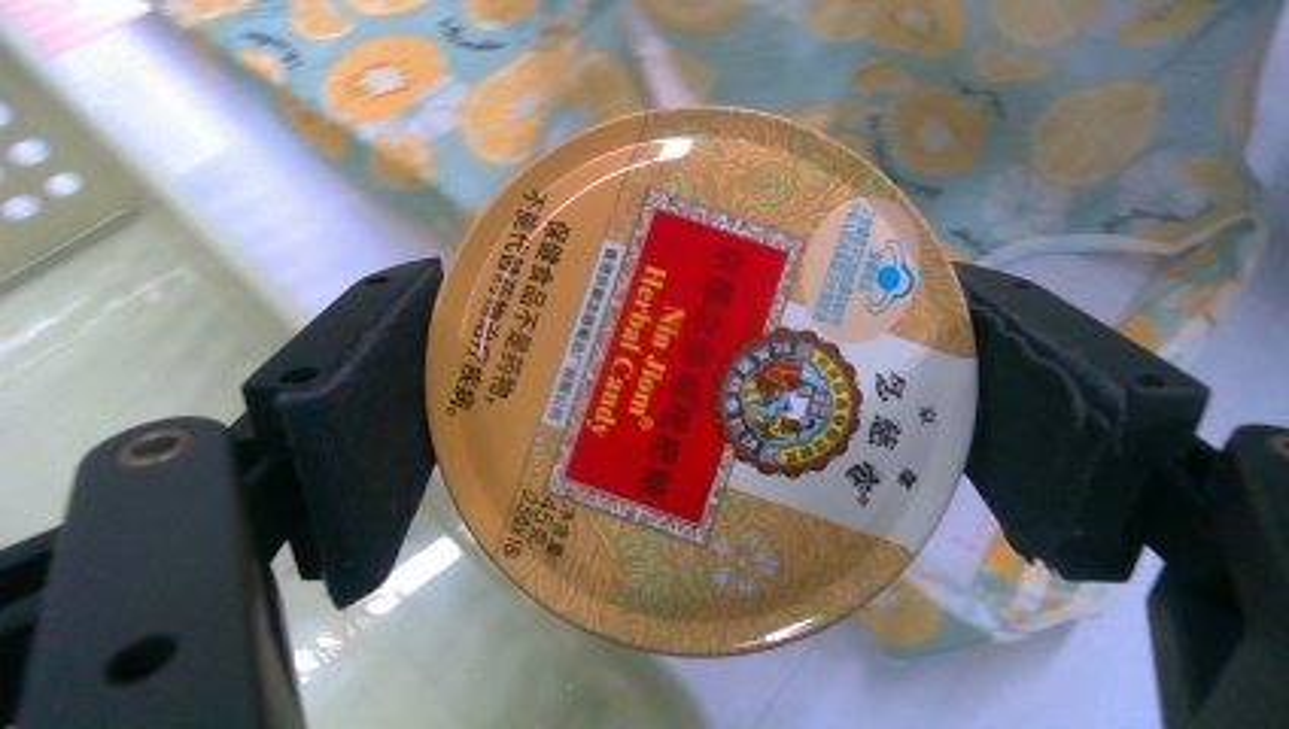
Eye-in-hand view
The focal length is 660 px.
Input: To set a cup down right next to the fabric @ (1050,113), which side of the image should it go on, left or right?
Output: right
Input: Would turning the camera left reduce the error in centring the fabric @ (1050,113)?
Output: no
